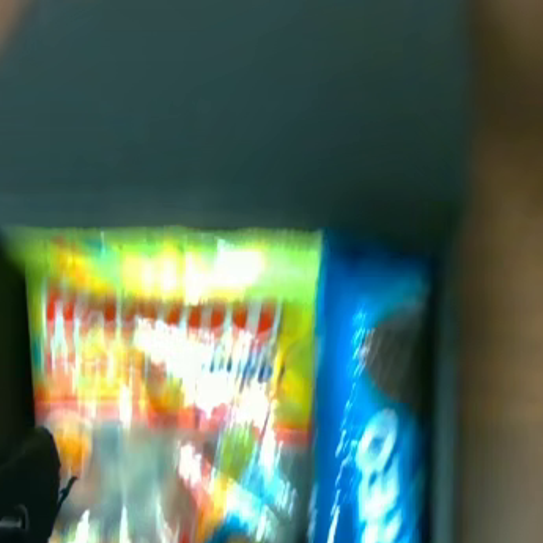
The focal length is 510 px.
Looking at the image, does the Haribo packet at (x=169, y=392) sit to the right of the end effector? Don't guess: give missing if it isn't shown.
no
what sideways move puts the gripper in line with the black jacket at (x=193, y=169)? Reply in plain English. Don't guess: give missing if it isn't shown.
missing
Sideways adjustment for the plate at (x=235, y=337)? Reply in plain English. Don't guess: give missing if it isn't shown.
missing
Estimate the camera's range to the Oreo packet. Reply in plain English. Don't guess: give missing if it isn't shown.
Looking through the camera, the Oreo packet is about 18.0 centimeters away.
